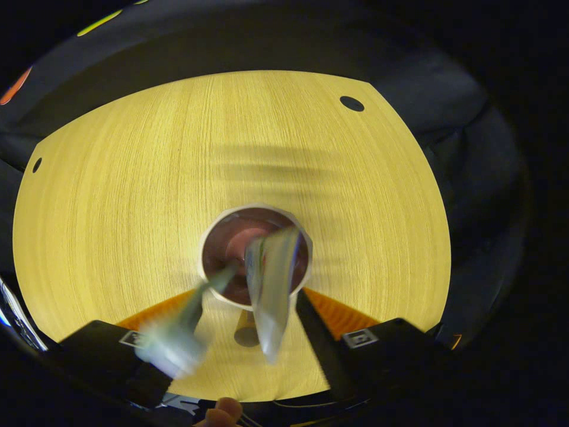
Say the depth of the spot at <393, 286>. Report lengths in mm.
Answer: 280 mm
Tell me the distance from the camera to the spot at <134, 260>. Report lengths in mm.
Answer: 217 mm
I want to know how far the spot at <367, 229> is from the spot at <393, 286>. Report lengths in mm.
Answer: 133 mm
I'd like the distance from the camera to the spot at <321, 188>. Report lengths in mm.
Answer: 306 mm
